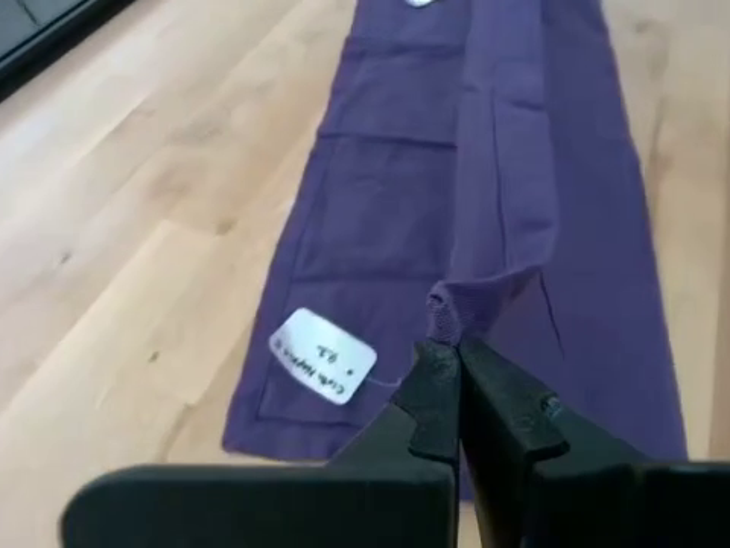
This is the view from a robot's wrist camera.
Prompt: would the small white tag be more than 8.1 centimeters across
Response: No.

